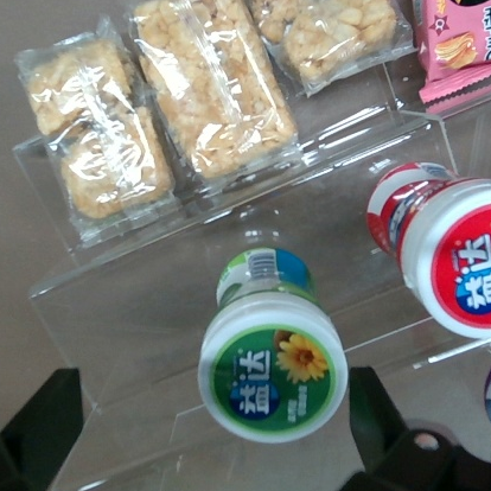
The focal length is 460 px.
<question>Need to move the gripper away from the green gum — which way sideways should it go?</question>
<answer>Left.</answer>
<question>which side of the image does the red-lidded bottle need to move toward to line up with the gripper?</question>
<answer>Left.</answer>
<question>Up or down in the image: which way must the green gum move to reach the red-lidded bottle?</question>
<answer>Up.</answer>
